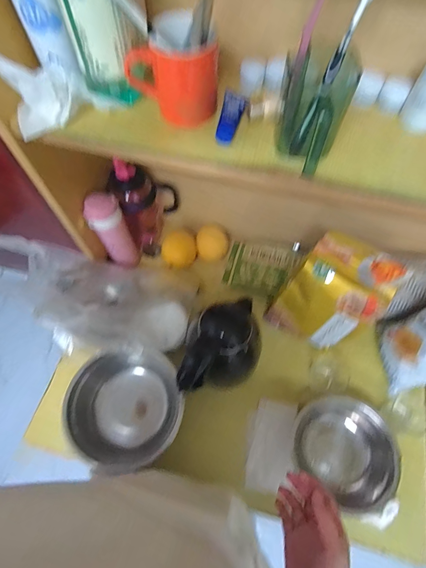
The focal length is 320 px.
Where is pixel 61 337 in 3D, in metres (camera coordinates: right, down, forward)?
(-0.310, 0.109, 0.649)

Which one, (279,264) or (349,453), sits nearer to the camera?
(349,453)

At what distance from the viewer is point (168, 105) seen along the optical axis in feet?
1.384

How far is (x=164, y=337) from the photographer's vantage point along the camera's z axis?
1.909 feet

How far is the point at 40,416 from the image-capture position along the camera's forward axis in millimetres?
688

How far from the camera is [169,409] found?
2.158 ft

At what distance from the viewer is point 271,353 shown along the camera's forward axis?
0.705m

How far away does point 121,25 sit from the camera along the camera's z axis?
358 mm

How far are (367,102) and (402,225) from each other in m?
0.399

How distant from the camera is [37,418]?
0.685 metres

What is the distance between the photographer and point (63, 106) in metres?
0.422

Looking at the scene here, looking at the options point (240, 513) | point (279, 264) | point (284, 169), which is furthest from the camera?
point (279, 264)

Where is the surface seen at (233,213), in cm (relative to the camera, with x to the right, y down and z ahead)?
(5.9, -20.0, 89.4)

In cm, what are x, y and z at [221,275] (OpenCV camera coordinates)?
(2.3, -2.1, 82.1)

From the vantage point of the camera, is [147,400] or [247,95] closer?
[247,95]

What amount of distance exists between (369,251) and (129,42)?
0.477 m

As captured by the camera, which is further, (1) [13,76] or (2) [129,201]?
(2) [129,201]

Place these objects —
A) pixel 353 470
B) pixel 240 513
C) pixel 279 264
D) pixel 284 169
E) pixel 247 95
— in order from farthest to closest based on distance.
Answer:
pixel 279 264
pixel 353 470
pixel 240 513
pixel 247 95
pixel 284 169

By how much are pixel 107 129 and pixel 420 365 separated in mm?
653

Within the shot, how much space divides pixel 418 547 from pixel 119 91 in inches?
36.07

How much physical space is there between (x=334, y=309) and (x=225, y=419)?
0.327 m

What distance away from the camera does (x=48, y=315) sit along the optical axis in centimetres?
62.8

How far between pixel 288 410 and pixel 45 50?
74.5 cm
